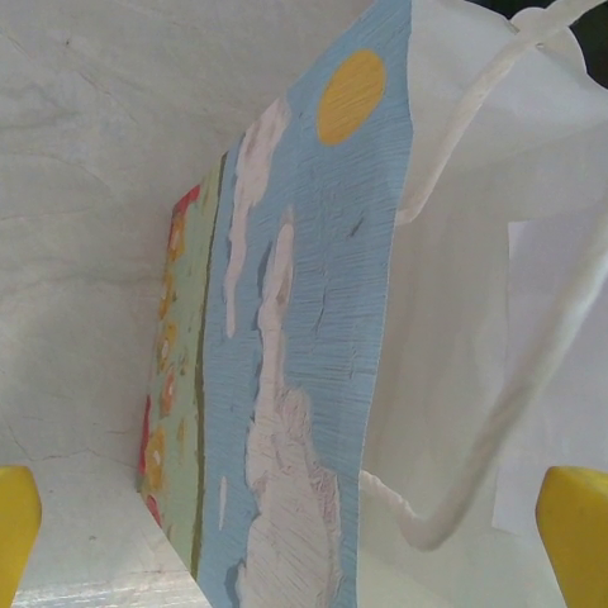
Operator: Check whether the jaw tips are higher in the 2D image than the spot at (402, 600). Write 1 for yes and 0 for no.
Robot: 1
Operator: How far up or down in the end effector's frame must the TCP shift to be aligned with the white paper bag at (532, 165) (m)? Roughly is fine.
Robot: Up 0.03 m
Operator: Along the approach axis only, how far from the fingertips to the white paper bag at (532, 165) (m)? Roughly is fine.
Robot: 0.15 m
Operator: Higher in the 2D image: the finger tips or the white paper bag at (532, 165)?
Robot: The white paper bag at (532, 165)
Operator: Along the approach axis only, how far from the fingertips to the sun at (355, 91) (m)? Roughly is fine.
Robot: 0.09 m
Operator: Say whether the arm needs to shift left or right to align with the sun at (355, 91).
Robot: Right
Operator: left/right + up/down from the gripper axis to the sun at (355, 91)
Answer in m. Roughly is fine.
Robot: Right 0.02 m, then up 0.06 m
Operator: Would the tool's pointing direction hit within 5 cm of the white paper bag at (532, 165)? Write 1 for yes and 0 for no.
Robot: 0
